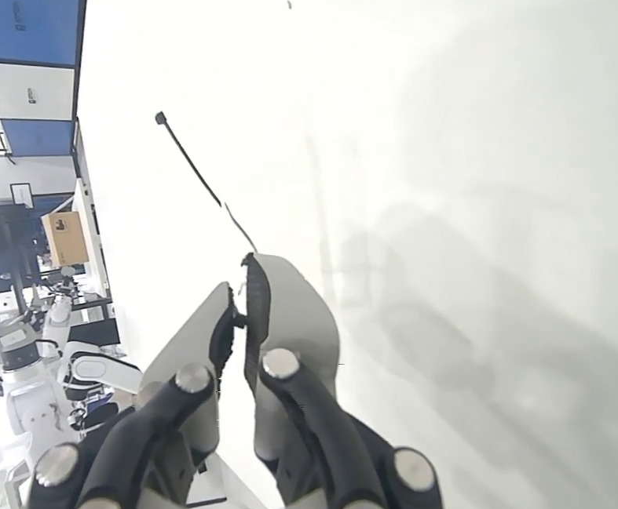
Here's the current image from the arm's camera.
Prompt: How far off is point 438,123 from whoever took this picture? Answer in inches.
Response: 4.6 inches.

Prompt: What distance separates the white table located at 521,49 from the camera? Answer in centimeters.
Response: 10.0 centimeters.

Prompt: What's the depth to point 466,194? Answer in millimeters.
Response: 113 millimeters.

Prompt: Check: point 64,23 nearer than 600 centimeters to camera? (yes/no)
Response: Yes.

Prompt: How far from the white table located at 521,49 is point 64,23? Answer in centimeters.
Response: 392.5 centimeters.

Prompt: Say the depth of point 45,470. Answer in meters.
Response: 0.058 meters.

